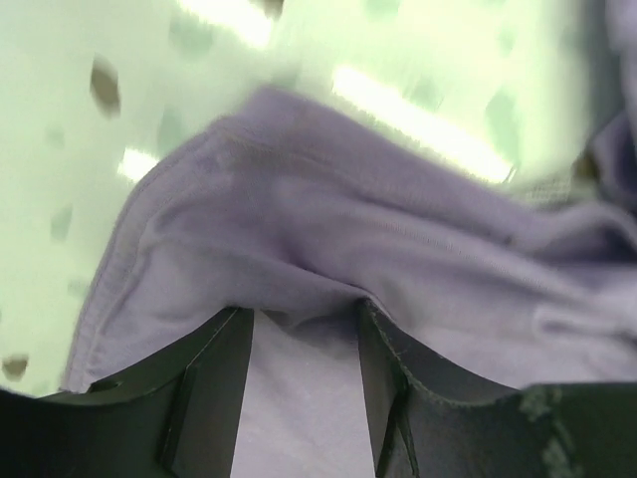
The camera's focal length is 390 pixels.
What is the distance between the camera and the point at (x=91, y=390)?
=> Approximately 6.7 centimeters
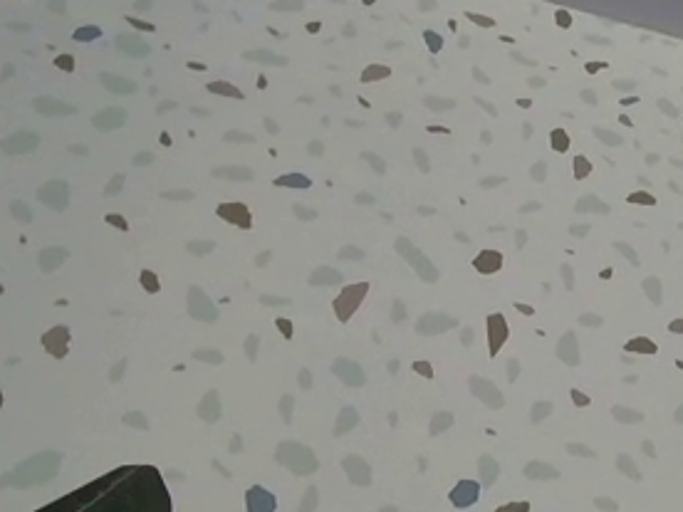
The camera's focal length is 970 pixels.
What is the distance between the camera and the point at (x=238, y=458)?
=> Approximately 41.6 centimeters
